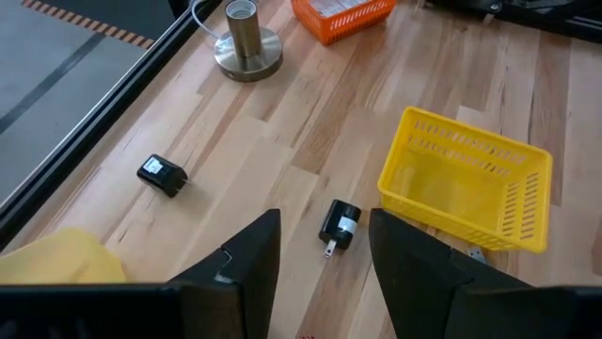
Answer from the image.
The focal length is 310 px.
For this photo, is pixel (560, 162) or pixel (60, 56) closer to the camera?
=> pixel (560, 162)
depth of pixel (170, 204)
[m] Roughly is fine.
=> 0.35 m
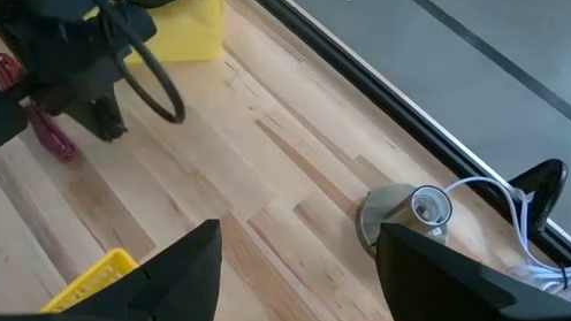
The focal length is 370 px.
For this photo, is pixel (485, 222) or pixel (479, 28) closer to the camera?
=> pixel (485, 222)
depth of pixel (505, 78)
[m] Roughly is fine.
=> 1.78 m
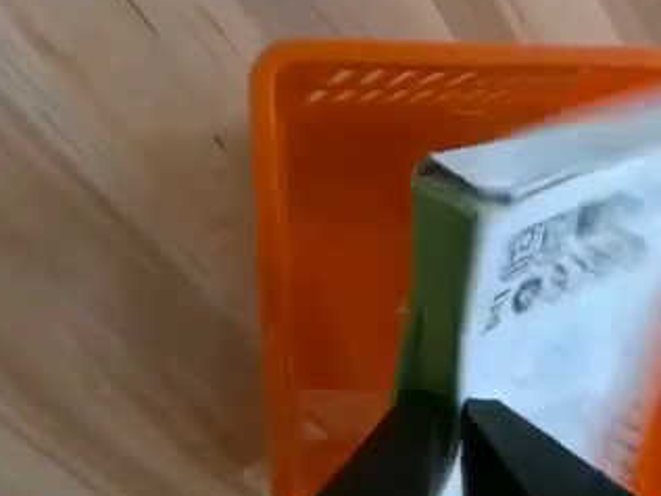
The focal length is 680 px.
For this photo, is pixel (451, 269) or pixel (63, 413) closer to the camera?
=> pixel (451, 269)
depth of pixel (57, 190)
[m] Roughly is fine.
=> 0.18 m
